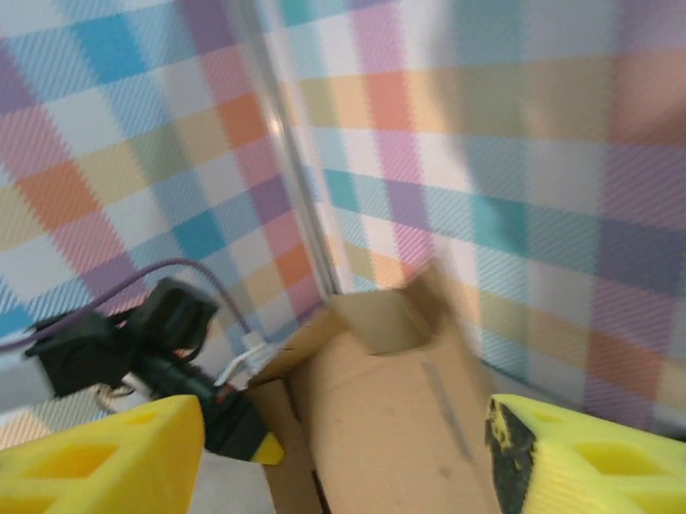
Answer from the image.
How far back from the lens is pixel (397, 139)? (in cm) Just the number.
66.5
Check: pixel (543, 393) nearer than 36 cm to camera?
no
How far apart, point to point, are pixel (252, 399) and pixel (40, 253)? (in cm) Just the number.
47.4
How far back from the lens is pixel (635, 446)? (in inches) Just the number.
2.7
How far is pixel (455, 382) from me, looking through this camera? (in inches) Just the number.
10.6
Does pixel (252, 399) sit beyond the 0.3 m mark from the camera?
yes
